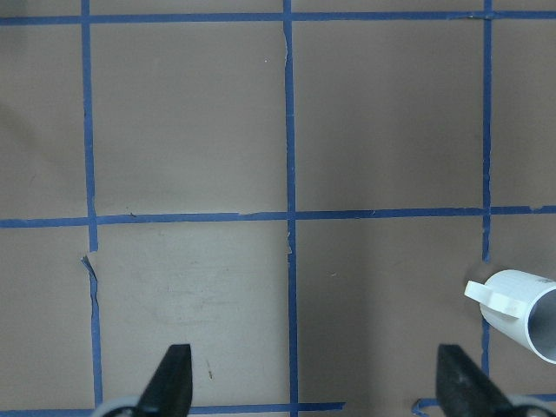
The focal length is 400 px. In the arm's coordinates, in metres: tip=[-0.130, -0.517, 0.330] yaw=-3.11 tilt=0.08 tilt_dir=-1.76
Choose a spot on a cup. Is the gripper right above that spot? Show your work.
Cup: pixel (516, 299)
Going straight down, the gripper lands at: (286, 248)
Error right in the picture ≈ 0.237 m
Error up in the picture ≈ -0.044 m
Picture right, in the arm's axes = (cos(yaw), sin(yaw)) = (cos(-3.11), sin(-3.11)) = (-1.000, -0.032)
Picture up, in the arm's axes = (-sin(yaw), cos(yaw)) = (0.032, -1.000)
Move = error right * picture right + error up * picture up = 0.237 * (-1.000, -0.032) + (-0.044) * (0.032, -1.000) = (-0.238, 0.036) m
New position = tip + move = (-0.130, -0.517) + (-0.238, 0.036) = (-0.368, -0.481) m
Length of the move = sqrt((-0.238)^2 + 0.036^2) = 0.241 m
Lined up (within 0.02 m)? 0.241 >= 0.02, so no
